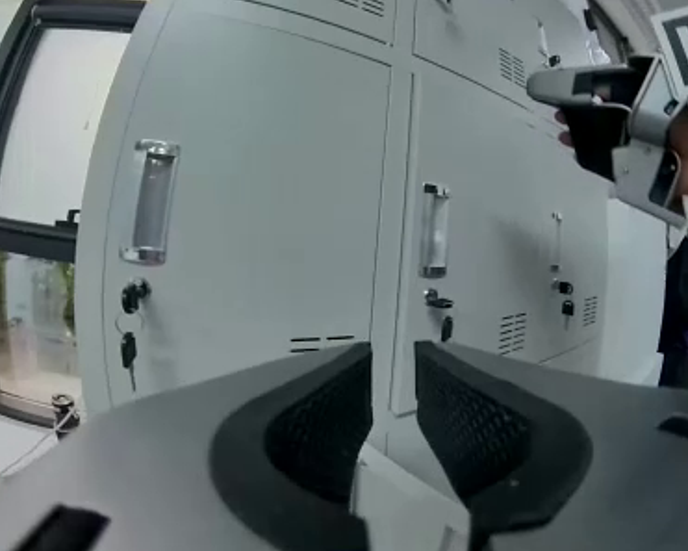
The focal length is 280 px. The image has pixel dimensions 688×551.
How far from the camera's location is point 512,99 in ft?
1.130

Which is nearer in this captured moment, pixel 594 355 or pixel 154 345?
pixel 154 345

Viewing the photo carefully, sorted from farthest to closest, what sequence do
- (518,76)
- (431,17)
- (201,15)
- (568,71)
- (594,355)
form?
1. (594,355)
2. (518,76)
3. (431,17)
4. (201,15)
5. (568,71)

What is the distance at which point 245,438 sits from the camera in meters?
0.063

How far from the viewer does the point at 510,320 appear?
388mm

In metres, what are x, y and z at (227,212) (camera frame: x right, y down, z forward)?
(-0.108, -0.054, 0.249)

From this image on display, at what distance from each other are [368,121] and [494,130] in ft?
0.688

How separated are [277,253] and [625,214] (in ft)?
2.480

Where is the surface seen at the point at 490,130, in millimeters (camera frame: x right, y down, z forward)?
(212, -206, 333)

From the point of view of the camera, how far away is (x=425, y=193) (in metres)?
0.310

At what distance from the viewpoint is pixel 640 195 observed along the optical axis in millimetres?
131

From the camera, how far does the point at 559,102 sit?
163 millimetres

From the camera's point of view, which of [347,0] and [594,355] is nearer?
[347,0]

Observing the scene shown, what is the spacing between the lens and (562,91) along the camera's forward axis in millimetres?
153

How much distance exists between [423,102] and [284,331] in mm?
309

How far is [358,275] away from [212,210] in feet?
0.514

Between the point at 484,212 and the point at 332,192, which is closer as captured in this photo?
the point at 332,192

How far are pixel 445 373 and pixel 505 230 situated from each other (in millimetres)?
348

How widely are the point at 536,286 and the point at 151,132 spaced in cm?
55.1

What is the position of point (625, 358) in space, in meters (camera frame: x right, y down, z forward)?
(0.676, 0.256, 0.502)

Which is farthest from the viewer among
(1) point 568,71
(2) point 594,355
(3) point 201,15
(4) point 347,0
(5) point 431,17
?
(2) point 594,355

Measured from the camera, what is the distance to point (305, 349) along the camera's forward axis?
0.957ft

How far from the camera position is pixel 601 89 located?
0.414 ft
